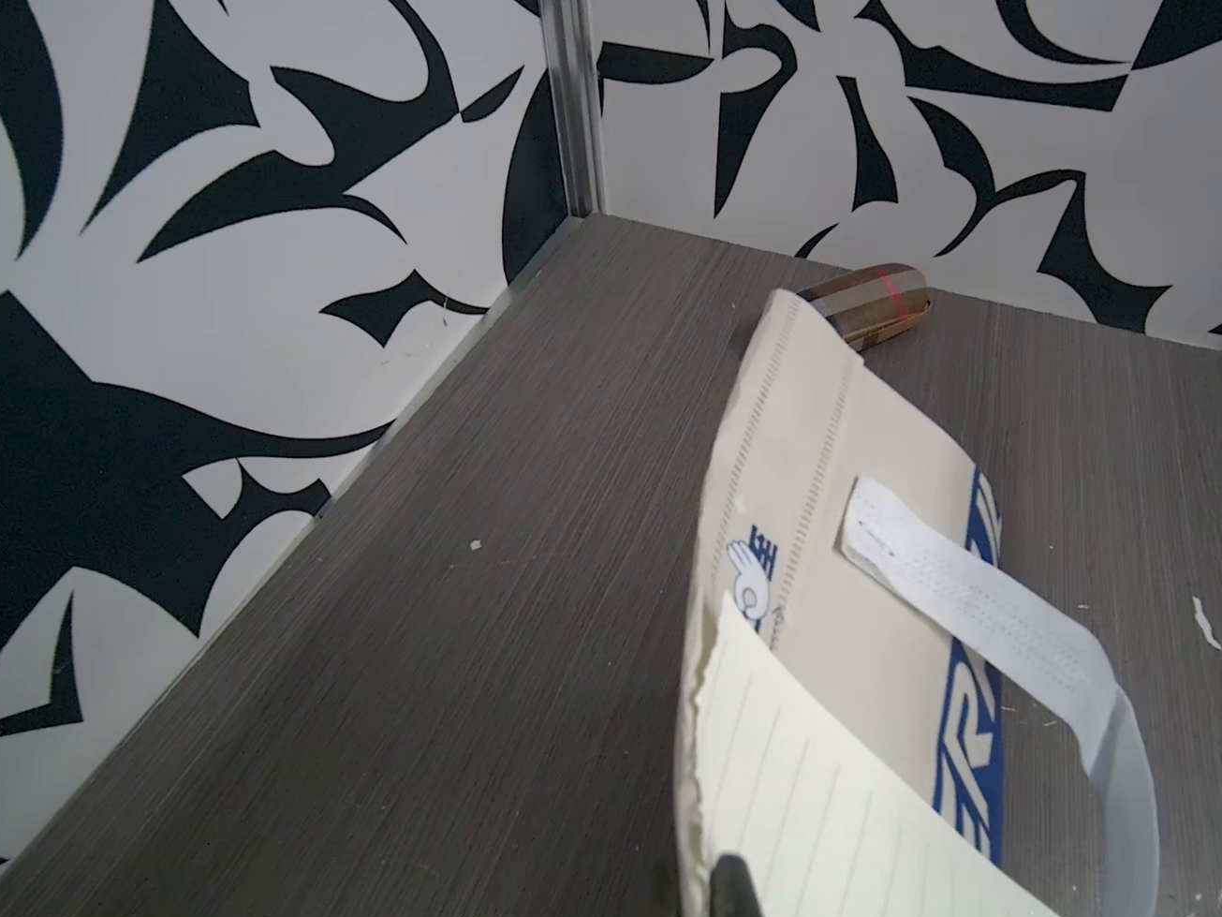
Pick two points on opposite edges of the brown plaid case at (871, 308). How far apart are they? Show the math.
Real size ≈ 6.1 cm
Opposite edges: (854, 270), (885, 340)
Size in pixels = √((885 - 854)² + (340 - 270)²) = 77 px
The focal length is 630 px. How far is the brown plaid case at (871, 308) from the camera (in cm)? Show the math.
Distance from the camera = focal length × real size / size in pixels = 630 × 6.1 / 77 = 49.9 cm
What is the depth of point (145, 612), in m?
0.345
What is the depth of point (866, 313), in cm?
51.4
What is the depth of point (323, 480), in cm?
44.1
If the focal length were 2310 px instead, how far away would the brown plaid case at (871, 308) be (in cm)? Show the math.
Distance from the camera = focal length × real size / size in pixels = 2310 × 6.1 / 77 = 183.0 cm
